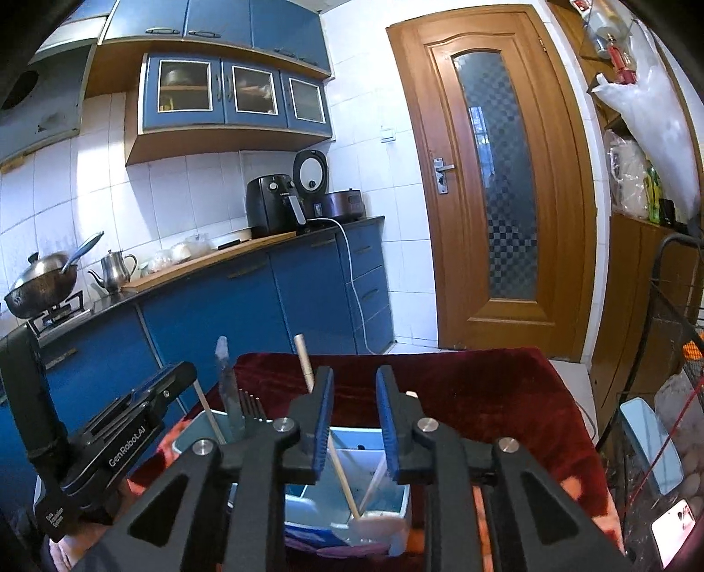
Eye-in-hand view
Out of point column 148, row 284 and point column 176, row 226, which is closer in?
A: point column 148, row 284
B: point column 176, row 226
A

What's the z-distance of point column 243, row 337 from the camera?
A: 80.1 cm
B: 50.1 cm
A

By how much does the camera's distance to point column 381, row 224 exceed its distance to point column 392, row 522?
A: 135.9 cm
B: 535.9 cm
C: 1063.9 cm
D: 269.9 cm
A

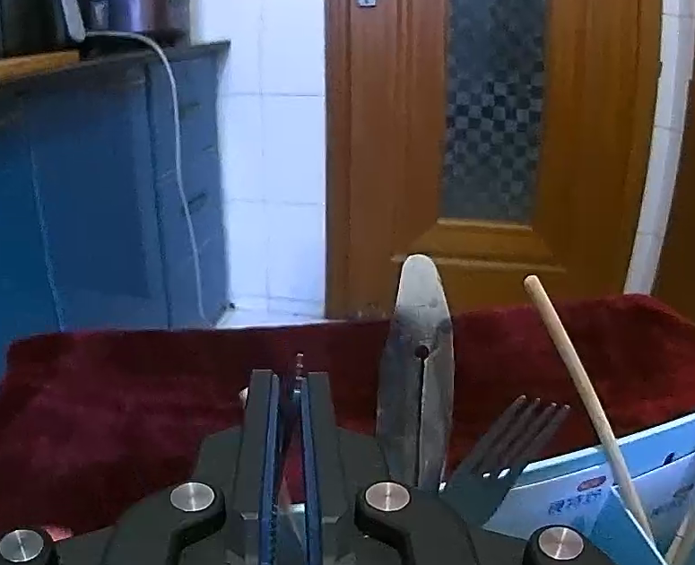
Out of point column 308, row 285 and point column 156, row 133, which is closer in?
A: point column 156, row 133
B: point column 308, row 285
A

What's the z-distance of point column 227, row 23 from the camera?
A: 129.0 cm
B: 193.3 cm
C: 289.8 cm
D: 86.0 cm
A

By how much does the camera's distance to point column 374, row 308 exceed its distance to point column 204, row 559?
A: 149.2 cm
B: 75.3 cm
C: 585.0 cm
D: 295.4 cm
A

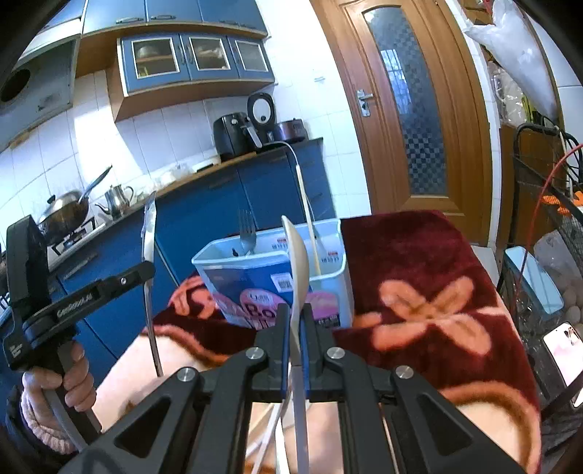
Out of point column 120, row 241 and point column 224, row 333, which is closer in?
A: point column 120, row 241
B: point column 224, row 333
B

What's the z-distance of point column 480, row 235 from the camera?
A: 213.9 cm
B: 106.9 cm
B

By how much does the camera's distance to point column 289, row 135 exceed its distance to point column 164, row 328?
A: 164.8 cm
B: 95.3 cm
B

